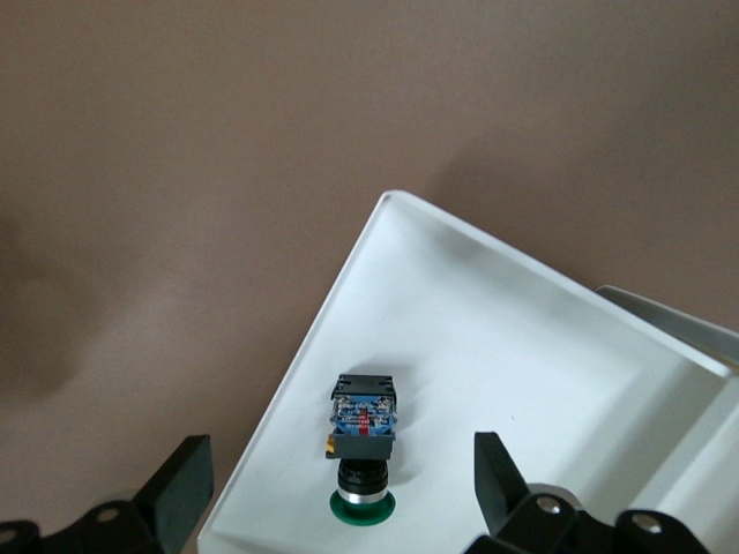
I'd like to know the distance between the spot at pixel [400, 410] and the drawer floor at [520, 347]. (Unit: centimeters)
Roughly 8.1cm.

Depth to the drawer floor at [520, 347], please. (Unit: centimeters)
Roughly 26.4cm.

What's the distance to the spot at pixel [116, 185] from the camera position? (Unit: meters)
Roughly 0.329m.

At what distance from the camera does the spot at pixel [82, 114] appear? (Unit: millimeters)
Roughly 319mm.

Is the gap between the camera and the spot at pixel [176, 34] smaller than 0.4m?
Yes.

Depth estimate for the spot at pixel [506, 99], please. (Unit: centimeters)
Roughly 31.2cm.

